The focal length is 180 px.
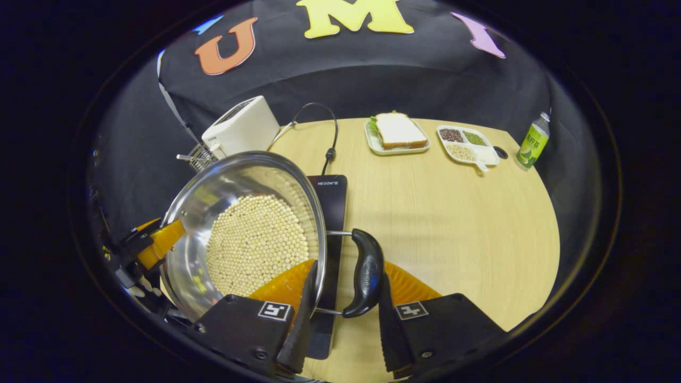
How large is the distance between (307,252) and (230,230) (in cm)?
14.5

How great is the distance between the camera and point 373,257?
114mm

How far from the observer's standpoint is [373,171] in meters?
0.35

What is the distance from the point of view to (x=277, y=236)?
210 millimetres

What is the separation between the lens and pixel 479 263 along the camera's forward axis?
0.636ft

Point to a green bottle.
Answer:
[532,141]

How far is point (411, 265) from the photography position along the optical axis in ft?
0.74

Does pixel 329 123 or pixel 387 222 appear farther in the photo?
pixel 329 123

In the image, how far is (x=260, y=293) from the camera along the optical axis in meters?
0.08

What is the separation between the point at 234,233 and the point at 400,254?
0.26 meters

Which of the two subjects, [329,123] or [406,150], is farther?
[329,123]

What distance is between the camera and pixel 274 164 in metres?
0.20

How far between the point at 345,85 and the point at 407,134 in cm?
32.0

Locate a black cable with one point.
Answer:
[331,153]

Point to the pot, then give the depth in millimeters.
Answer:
[212,185], 222 millimeters

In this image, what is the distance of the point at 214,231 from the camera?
0.23 metres

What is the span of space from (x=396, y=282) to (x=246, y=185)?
0.816ft

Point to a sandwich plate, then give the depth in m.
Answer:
(396,133), 0.362 m

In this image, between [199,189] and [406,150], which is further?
[406,150]

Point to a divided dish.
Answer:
[468, 143]

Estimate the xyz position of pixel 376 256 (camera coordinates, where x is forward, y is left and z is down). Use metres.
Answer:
(0.115, -0.025, 0.049)

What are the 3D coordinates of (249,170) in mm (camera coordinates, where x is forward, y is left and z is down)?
(221, 133, -41)
